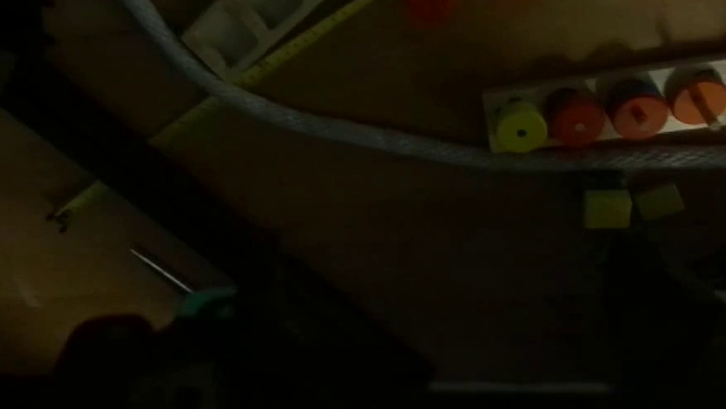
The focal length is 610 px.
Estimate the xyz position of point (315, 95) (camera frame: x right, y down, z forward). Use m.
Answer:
(-0.041, -0.092, 0.505)

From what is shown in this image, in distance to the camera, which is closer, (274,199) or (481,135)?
(481,135)

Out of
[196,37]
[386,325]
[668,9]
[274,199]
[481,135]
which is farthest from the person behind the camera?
[386,325]

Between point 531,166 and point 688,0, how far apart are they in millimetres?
161

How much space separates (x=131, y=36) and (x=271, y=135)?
0.143 meters

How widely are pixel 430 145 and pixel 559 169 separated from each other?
0.106m

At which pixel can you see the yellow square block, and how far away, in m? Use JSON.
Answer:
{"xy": [607, 210], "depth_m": 0.493}

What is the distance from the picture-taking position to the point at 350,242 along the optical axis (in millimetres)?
601

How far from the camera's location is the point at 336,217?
58.4cm

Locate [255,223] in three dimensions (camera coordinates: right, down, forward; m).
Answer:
(-0.108, 0.019, 0.604)

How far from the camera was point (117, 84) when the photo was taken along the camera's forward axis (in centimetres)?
52.2

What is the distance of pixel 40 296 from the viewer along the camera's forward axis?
72.3cm

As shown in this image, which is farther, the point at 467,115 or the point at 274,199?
the point at 274,199

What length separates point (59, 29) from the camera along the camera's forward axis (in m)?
0.497

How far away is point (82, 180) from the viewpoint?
0.598 metres

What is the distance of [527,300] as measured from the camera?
2.011 feet

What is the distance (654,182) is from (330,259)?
0.301 m

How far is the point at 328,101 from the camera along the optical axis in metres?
0.506
